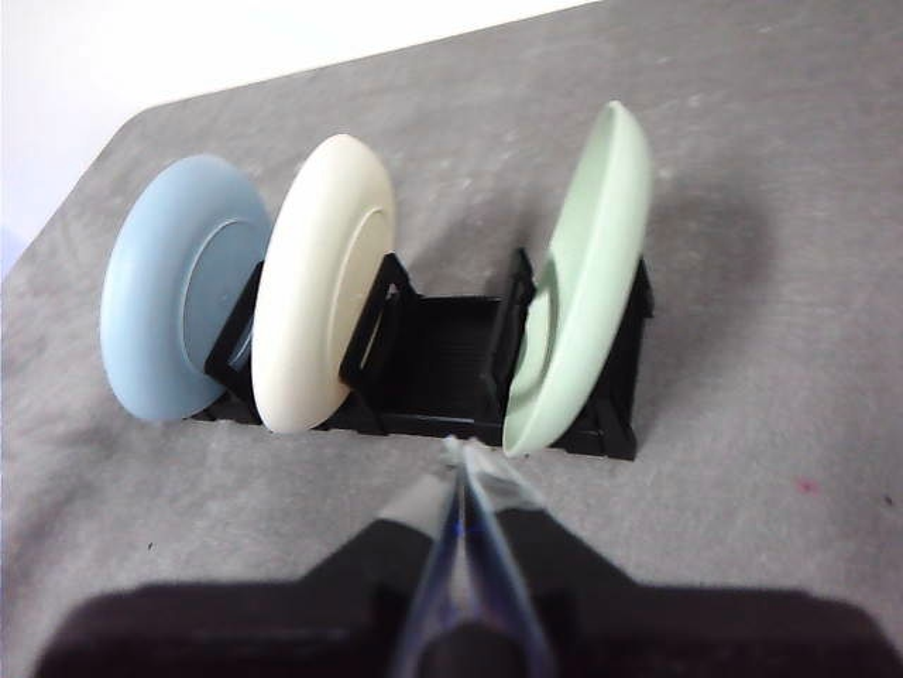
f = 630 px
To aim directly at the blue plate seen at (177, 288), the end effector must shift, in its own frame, down.
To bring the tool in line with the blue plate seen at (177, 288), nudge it left.
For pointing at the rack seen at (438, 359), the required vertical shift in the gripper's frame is down.
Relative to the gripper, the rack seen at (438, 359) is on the left.
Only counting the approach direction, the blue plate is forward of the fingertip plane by 28.1 cm.
